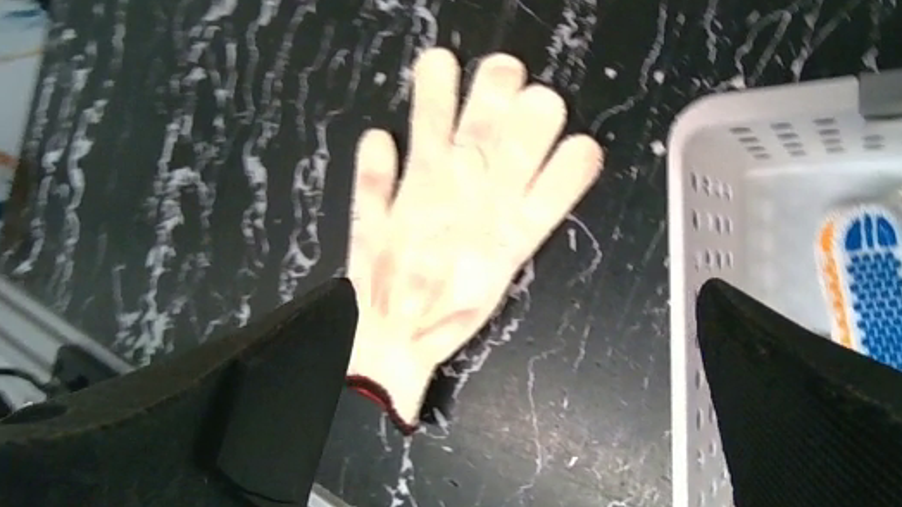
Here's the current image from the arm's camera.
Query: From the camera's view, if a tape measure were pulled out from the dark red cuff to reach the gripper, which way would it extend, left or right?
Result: right
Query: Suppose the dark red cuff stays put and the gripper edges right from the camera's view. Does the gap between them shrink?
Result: no
